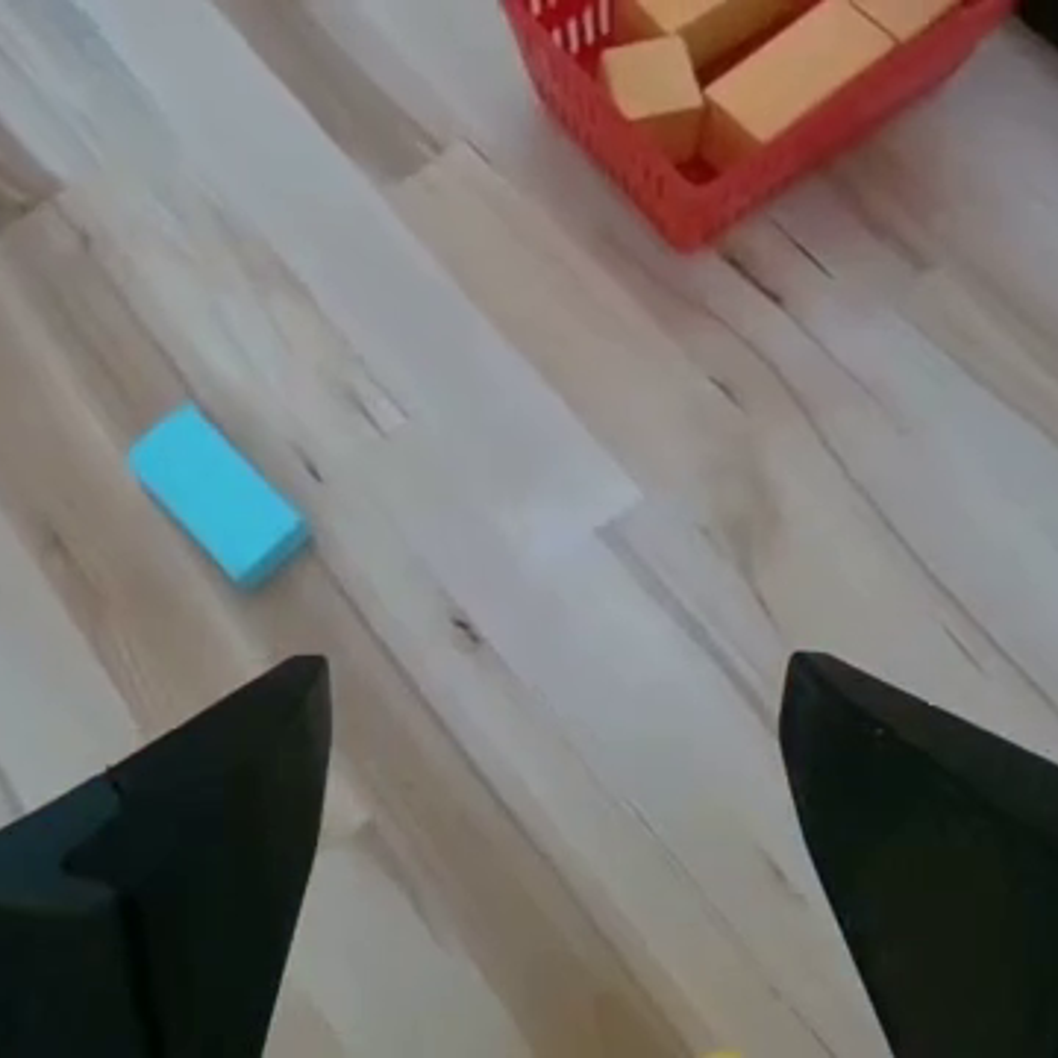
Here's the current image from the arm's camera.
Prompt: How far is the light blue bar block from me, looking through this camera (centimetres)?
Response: It's about 31.3 centimeters away.

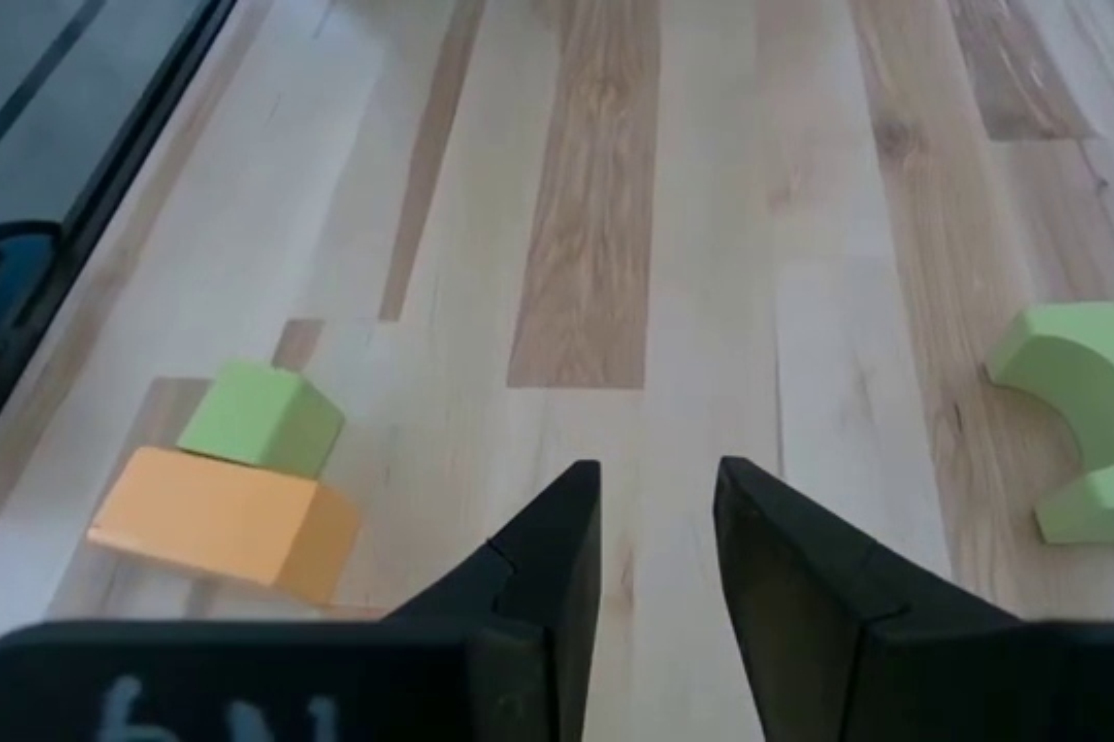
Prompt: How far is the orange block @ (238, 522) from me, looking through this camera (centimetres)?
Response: It's about 18.0 centimeters away.

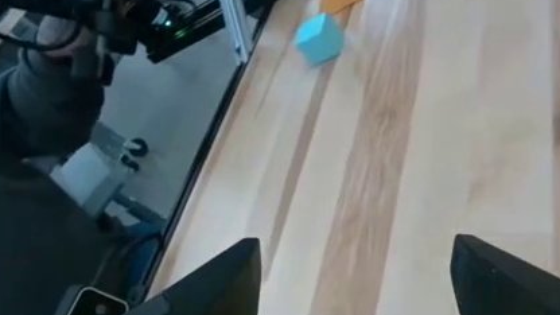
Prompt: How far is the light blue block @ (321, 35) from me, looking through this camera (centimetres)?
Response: It's about 38.9 centimeters away.

